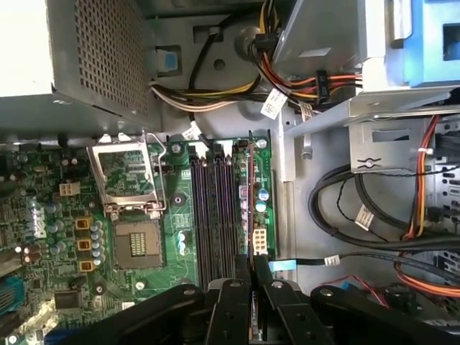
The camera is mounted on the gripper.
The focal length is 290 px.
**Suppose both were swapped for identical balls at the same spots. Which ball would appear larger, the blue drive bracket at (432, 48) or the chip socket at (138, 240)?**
the blue drive bracket

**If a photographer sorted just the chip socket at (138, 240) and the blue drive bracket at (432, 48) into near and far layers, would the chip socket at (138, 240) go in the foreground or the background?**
the background

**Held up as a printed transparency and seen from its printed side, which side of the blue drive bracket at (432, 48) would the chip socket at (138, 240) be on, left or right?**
left

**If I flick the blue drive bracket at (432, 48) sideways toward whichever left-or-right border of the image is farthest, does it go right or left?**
left

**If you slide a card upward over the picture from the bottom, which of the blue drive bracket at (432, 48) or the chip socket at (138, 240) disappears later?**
the blue drive bracket

